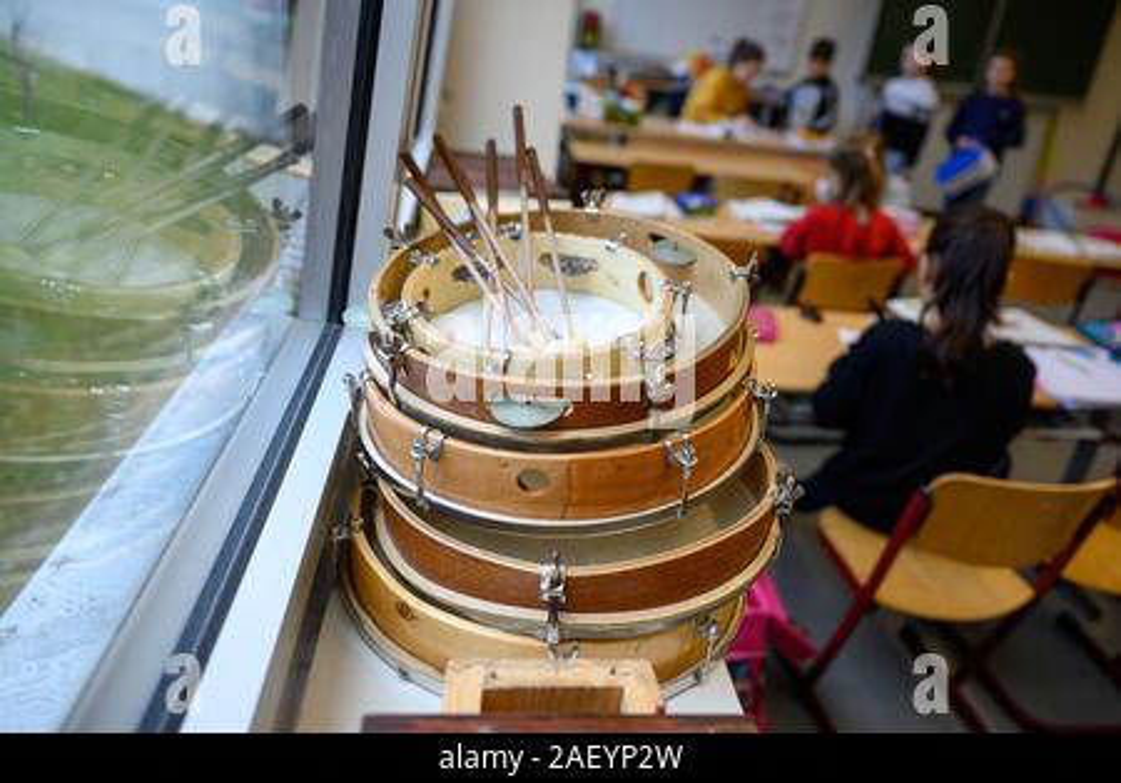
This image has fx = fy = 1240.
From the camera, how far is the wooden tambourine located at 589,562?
Approximately 90.3 cm.
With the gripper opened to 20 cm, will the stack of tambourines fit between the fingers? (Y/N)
N.
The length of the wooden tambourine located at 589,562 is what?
Approximately 27.4 cm.
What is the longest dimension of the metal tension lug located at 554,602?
Approximately 7.4 cm.
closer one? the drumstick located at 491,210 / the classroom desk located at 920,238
The drumstick.
